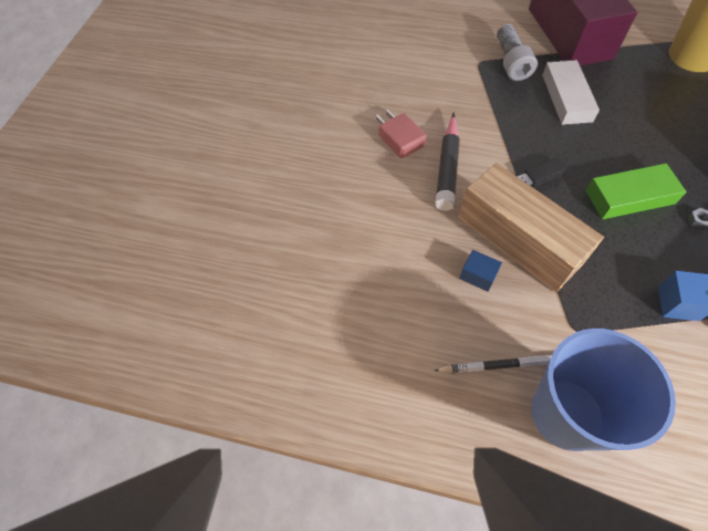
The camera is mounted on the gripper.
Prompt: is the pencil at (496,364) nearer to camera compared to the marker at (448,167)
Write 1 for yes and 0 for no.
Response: 1

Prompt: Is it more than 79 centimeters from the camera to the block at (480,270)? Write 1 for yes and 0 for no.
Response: 0

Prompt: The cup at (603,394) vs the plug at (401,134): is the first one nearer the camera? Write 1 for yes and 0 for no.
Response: 1

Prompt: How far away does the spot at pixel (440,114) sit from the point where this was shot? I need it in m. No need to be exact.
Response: approximately 0.52 meters

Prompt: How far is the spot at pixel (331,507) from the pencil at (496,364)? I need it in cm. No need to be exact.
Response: approximately 80 centimeters

